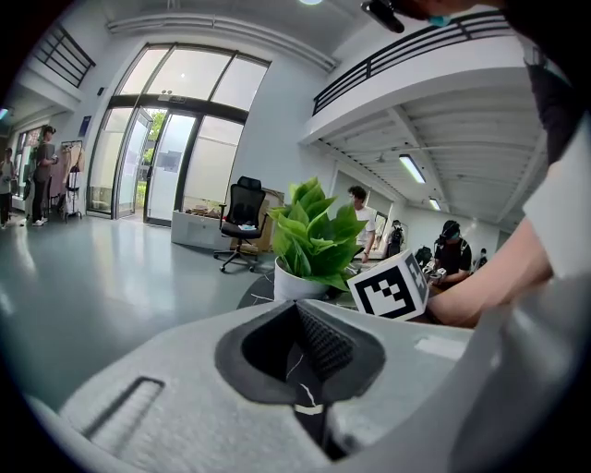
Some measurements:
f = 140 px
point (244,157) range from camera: 2.39 meters.
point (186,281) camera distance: 1.15 meters.
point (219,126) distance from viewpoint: 2.21 meters.
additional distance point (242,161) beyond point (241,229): 0.69 meters.
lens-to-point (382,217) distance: 5.04 meters.
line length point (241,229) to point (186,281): 0.87 meters.
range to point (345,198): 3.80 meters.
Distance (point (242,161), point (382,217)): 5.30 meters.
